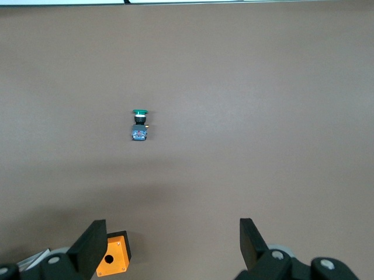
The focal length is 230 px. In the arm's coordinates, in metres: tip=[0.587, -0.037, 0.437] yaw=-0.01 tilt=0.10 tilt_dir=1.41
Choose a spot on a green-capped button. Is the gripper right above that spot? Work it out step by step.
Green-capped button: pixel (139, 123)
Spot straight below the gripper: (180, 159)
Error right in the picture ~ -0.104 m
Error up in the picture ~ 0.097 m
Picture right, in the arm's axes = (cos(yaw), sin(yaw)) = (cos(-0.01), sin(-0.01)) = (1.000, -0.010)
Picture up, in the arm's axes = (-sin(yaw), cos(yaw)) = (0.010, 1.000)
Move = error right * picture right + error up * picture up = -0.104 * (1.000, -0.010) + 0.097 * (0.010, 1.000) = (-0.103, 0.098) m
Goal = tip + move = (0.587, -0.037) + (-0.103, 0.098) = (0.484, 0.061) m
Distance to move = sqrt((-0.103)**2 + 0.098**2) = 0.142 m
Lined up (within 0.02 m)? 0.142 >= 0.02, so no
